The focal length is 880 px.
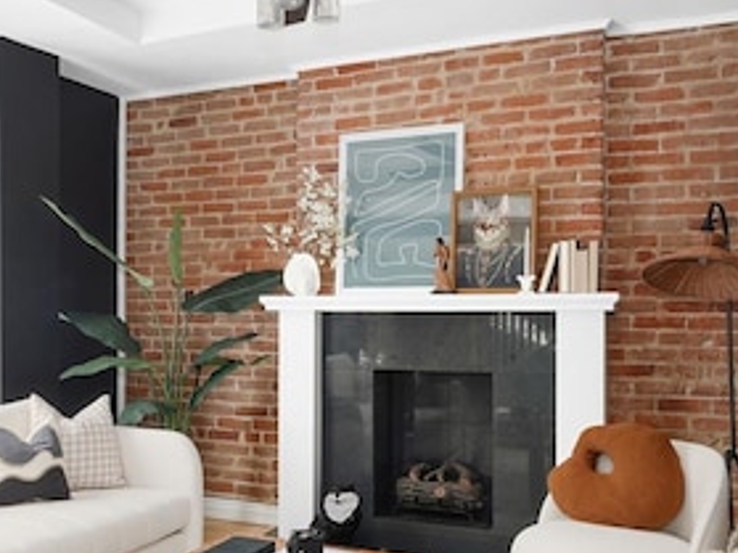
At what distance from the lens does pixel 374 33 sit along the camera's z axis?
14.3 ft

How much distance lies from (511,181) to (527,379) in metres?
0.96

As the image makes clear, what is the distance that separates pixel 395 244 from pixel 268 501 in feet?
5.62

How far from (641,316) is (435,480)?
49.8 inches

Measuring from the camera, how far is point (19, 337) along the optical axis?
436cm

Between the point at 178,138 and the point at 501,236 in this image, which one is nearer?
the point at 501,236

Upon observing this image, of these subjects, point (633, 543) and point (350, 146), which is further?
point (350, 146)

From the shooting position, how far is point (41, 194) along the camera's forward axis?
14.8 feet

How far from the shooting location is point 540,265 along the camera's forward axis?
4272mm

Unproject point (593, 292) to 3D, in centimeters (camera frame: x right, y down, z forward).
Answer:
(98, 8, 403)

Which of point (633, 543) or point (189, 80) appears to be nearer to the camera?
point (633, 543)

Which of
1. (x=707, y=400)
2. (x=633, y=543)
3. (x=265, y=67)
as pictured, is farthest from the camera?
(x=265, y=67)

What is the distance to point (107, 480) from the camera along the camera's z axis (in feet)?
12.1

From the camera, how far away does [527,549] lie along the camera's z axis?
3.17 meters

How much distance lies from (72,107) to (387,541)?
3.04 m

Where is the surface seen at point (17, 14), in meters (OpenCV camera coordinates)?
(-1.62, -1.20, 3.98)

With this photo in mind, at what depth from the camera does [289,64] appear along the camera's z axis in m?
4.88

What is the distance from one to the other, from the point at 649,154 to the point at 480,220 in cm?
83

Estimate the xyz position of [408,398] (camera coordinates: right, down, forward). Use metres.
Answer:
(0.20, 0.64, 4.61)

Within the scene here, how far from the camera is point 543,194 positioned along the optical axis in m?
4.30

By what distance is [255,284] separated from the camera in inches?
182

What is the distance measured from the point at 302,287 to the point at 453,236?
794mm

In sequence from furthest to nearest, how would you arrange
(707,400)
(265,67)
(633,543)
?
(265,67) → (707,400) → (633,543)
